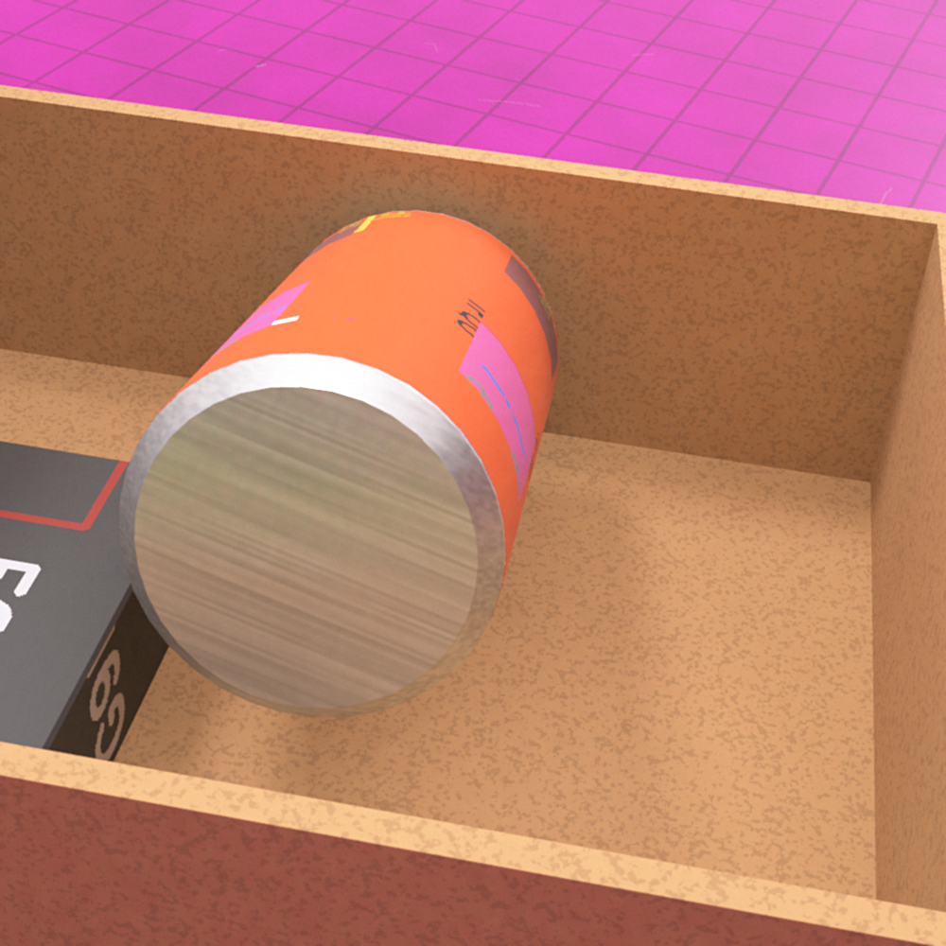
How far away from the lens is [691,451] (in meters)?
0.410

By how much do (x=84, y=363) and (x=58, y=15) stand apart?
23.3 cm

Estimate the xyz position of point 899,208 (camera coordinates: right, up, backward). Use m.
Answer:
(0.094, 0.059, -0.366)

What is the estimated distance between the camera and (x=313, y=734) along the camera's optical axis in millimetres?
330

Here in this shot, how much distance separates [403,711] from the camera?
13.24 inches

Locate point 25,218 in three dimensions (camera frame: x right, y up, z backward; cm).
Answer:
(-10.9, 6.2, -40.5)

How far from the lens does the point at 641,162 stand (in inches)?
21.28

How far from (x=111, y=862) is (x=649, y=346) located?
20.5cm

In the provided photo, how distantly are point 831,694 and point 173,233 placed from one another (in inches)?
7.39

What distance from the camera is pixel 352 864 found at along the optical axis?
22.2cm

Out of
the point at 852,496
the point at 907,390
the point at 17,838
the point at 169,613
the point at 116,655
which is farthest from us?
the point at 852,496

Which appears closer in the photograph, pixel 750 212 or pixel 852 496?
pixel 750 212

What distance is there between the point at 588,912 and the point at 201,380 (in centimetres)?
10.7

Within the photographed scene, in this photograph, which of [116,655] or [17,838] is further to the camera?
[116,655]

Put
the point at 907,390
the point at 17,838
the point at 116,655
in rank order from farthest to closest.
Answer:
1. the point at 907,390
2. the point at 116,655
3. the point at 17,838

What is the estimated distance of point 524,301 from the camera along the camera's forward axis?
13.90 inches

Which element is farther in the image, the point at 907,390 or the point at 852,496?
the point at 852,496

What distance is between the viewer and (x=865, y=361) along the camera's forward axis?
0.386 meters

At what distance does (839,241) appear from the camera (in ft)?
1.210

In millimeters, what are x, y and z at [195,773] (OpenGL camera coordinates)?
(-54, -58, -320)

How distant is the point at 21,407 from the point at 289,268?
76 millimetres

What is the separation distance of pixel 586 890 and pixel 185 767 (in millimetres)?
127

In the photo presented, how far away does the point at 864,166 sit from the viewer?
54.7cm
